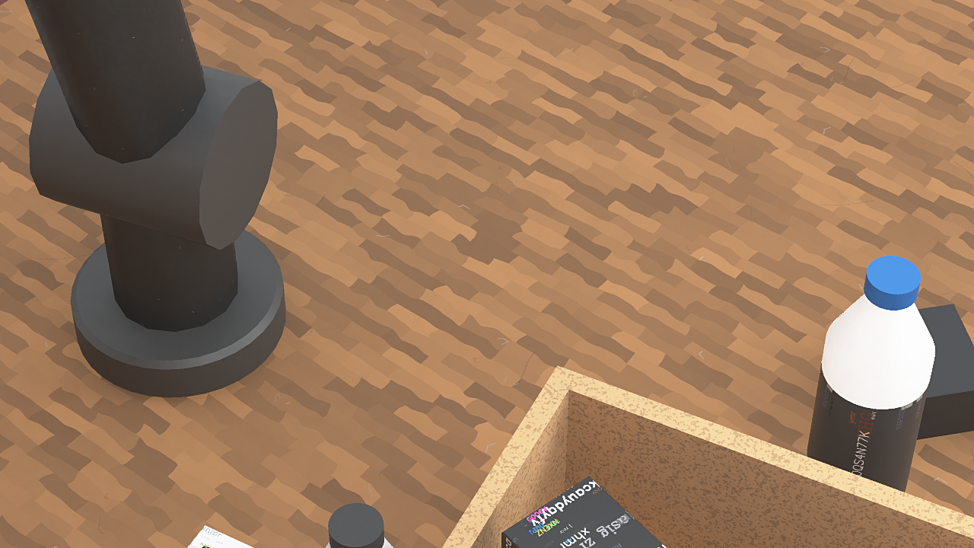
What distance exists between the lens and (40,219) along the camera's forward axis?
152.4 centimetres

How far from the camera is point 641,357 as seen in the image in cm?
143.5

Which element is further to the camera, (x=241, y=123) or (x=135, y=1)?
(x=241, y=123)

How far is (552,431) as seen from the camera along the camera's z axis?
125.2cm

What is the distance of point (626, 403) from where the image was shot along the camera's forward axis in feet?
4.092

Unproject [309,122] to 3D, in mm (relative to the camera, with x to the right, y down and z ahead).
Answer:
(-129, -110, 1595)

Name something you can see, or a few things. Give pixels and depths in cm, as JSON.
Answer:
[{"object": "bottle", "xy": [874, 379], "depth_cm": 123.8}]

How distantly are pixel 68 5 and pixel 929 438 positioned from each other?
0.601 meters

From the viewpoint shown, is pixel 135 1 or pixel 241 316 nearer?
pixel 135 1

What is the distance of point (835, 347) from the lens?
125.0 cm

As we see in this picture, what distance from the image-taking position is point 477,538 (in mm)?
1182

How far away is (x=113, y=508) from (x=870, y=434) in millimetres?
461

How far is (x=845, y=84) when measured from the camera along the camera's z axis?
162.5cm

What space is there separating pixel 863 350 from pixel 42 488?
510 millimetres

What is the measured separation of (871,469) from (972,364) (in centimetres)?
12.8

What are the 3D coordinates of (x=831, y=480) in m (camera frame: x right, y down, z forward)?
(0.190, 0.114, 1.208)

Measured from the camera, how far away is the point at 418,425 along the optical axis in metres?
1.394
